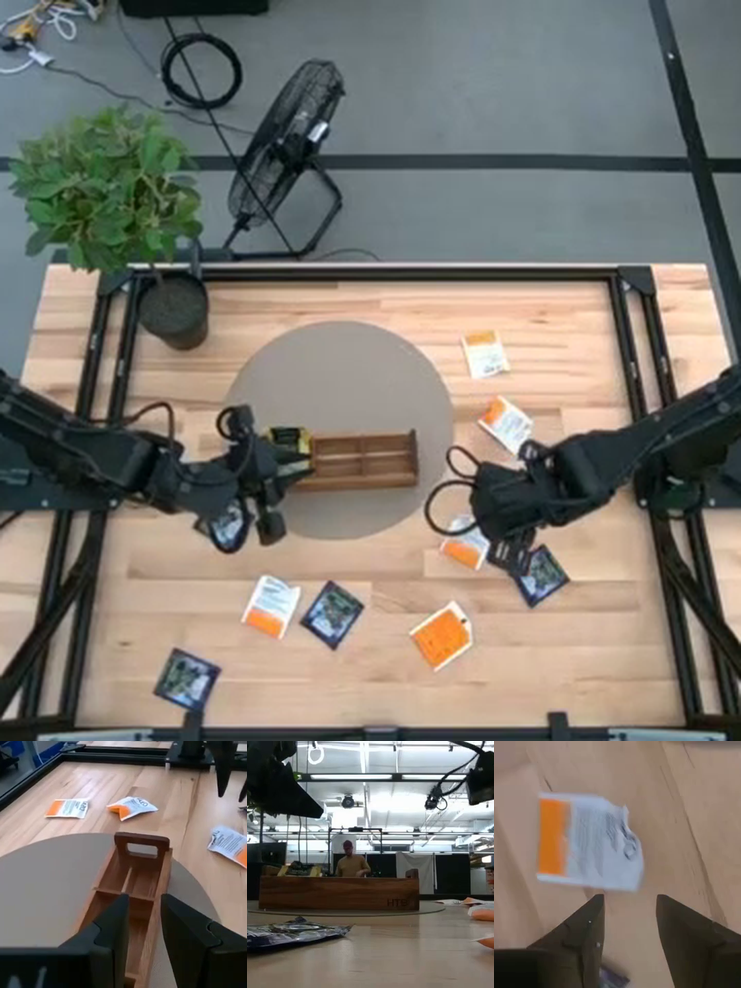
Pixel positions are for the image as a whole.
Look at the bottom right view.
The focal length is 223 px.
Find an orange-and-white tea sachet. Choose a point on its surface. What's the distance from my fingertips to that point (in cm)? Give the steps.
Where the fingertips would meet: pixel (633, 903), depth ≈ 10.9 cm
Orange-and-white tea sachet: pixel (587, 844), depth ≈ 16.0 cm
Ahead = object depth − fingertip depth = 16.0 − 10.9 = 5.1 cm
Right of the fingertips ≈ -2.9 cm
Down from the fingertips ≈ -3.4 cm
Straight-line distance = √(ahead² + right² + down²) = √(5.1² + (-2.9)² + (-3.4)²) = 6.8 cm
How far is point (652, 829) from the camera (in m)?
0.17
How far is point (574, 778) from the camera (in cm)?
16.3
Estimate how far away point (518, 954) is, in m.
0.03
